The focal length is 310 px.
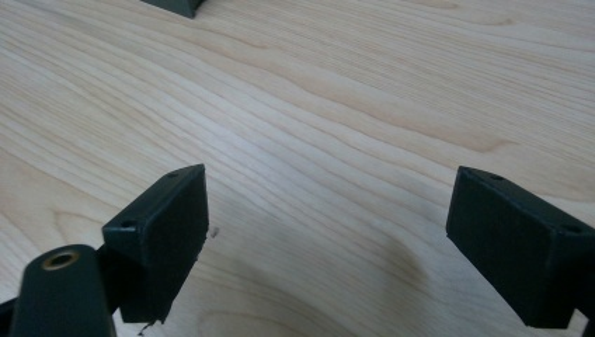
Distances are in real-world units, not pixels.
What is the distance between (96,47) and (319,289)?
0.606 feet

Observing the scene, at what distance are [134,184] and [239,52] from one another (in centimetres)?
9.3

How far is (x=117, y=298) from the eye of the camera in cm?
6.4

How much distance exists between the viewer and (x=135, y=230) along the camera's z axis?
6.1 cm

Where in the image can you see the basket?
(174, 4)

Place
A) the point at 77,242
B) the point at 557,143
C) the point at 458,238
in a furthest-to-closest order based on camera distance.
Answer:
the point at 557,143 → the point at 77,242 → the point at 458,238

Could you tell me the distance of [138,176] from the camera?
13.4 cm

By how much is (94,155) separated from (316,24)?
14.2 centimetres

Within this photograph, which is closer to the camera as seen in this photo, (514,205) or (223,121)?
(514,205)

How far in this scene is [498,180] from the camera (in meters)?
0.081

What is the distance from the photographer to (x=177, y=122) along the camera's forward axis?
14.8cm

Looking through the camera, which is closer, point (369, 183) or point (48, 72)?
point (369, 183)

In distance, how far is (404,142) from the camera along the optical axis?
0.463ft

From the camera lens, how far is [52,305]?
0.162 ft

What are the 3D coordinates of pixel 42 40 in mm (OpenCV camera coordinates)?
(-153, -77, 182)

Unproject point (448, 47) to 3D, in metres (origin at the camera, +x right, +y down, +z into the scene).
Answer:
(0.088, -0.070, 0.175)

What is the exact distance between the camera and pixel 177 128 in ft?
0.482

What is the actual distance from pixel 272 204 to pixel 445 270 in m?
0.070
